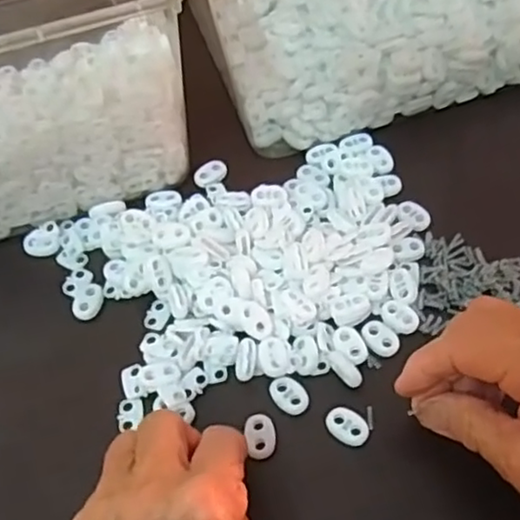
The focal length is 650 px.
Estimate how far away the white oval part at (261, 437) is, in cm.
33.0
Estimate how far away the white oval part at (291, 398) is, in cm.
34.0
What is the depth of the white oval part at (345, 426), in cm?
33.2
